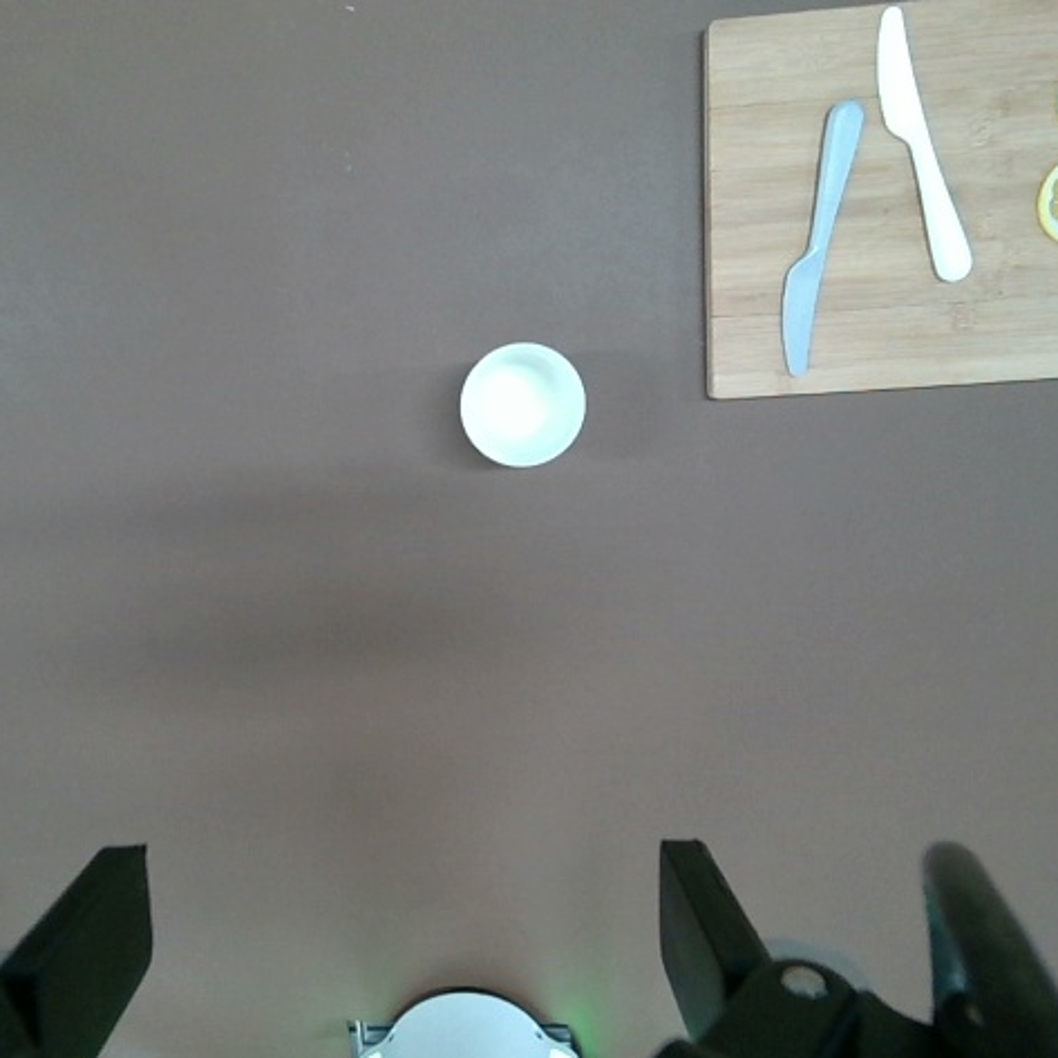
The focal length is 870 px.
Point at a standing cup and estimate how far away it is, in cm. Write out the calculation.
Pixel: (522, 408)
Opposite edges: (477, 450), (567, 360)
Size in pixels = sqrt((567 - 477)**2 + (450 - 360)**2) = 127 px
Real size ~ 8.1 cm
Depth = focal length * real size / size in pixels = 870 * 8.1 / 127 = 55.5 cm
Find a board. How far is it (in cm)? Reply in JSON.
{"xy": [1012, 314], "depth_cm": 58.2}
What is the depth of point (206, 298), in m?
0.61
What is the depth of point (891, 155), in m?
0.56
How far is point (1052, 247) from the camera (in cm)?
57.2
